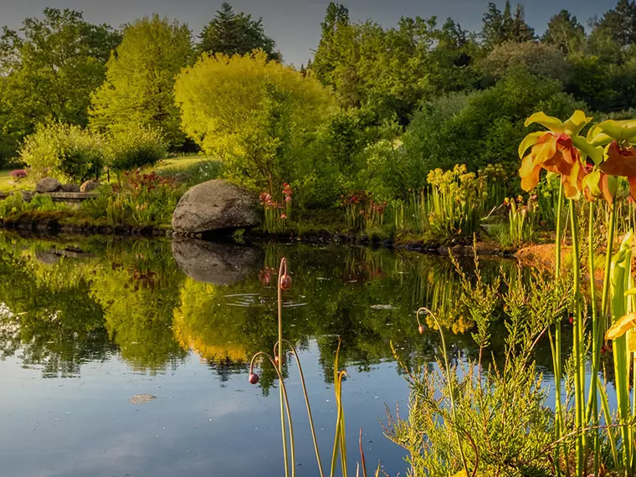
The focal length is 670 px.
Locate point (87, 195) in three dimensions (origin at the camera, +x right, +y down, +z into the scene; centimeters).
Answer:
(-679, -130, 1998)

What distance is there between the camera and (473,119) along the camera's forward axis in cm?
1454

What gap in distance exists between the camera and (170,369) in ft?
18.3

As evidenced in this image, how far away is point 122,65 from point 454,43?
27.4m

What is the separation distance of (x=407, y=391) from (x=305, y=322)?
7.36 ft

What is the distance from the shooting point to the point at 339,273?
398 inches

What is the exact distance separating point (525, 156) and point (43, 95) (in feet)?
134

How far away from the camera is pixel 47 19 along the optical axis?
39.6 metres

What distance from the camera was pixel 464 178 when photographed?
11.6m

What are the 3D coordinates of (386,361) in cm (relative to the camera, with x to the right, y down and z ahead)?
(57, 101, 560)

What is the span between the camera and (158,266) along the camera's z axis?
11.0 meters

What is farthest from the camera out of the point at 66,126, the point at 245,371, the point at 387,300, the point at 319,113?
the point at 66,126

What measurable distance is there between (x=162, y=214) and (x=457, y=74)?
2684 centimetres

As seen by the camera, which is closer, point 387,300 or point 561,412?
point 561,412

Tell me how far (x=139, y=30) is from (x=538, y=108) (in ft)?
85.0

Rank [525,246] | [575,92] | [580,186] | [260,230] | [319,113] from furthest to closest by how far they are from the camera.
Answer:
[575,92] > [319,113] > [260,230] > [525,246] > [580,186]

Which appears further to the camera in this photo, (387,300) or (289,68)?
(289,68)

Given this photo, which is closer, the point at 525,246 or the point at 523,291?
the point at 523,291

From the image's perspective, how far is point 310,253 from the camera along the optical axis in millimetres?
12300

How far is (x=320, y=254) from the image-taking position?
12169 mm

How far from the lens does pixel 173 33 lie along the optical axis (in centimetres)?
3666

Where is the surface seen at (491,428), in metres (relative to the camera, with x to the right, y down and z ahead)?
(0.60, 0.64, 2.31)

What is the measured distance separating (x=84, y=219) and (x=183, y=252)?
18.5 ft
